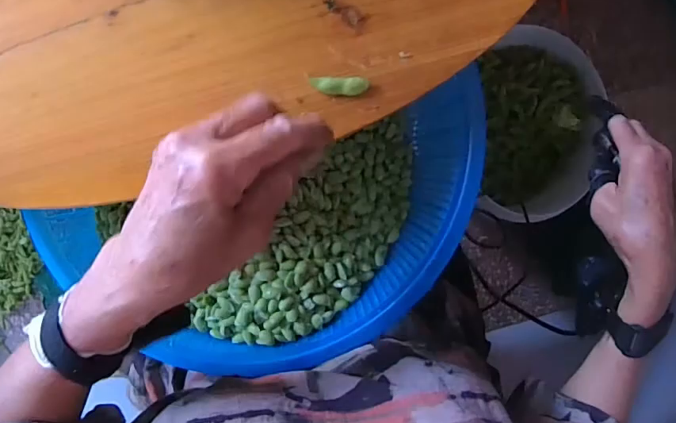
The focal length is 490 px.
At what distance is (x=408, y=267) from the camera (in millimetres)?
400

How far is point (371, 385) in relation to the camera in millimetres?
320

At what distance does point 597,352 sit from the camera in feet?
1.22

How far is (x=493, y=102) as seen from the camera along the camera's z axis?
0.82 m

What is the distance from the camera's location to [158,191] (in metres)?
0.23

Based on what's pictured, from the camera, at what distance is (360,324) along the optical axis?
1.273 feet

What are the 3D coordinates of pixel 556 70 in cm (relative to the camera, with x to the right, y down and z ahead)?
(40.1, -22.1, 77.6)

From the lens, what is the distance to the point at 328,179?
0.45m

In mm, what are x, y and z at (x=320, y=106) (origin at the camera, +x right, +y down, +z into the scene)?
(-11, -68, 315)

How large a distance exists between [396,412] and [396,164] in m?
0.26

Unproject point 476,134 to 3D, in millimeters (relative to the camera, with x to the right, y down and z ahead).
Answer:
(109, -54, 366)

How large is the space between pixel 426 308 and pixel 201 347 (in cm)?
20.7

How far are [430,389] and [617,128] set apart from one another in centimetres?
23.8

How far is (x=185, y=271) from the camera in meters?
0.23

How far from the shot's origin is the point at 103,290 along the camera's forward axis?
236 mm
